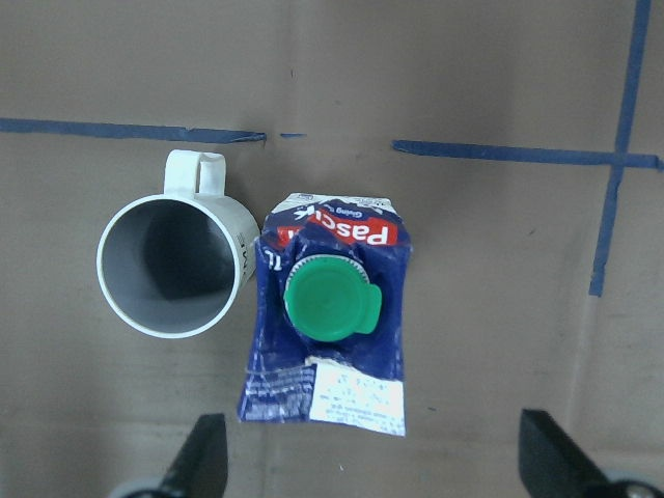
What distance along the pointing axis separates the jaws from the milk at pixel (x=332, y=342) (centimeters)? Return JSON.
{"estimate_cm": 2.6}
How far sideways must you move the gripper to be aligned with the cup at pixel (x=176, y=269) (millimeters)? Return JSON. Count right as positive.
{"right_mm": -129}
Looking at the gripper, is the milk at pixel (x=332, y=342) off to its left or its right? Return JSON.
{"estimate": "left"}
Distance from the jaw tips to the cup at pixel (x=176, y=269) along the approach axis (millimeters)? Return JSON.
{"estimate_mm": 198}
